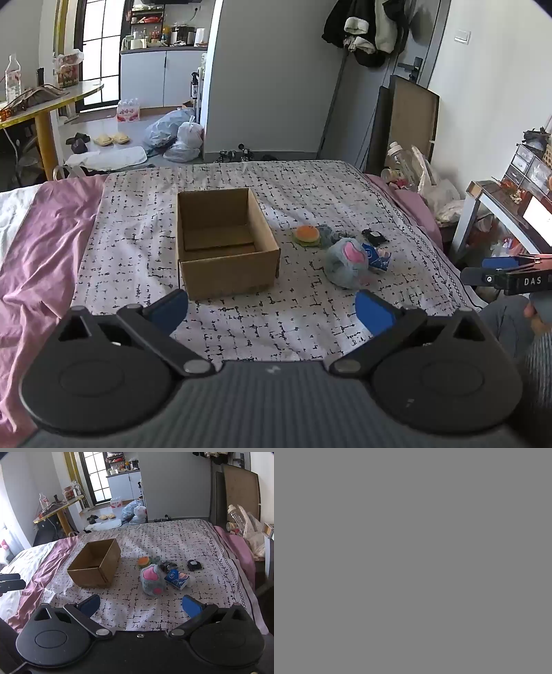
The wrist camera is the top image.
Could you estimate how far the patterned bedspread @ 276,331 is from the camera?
roughly 0.405 m
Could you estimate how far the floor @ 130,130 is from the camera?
roughly 2.031 m
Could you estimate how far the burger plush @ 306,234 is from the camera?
roughly 0.567 m
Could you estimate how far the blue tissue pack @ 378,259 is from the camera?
roughly 0.525 m
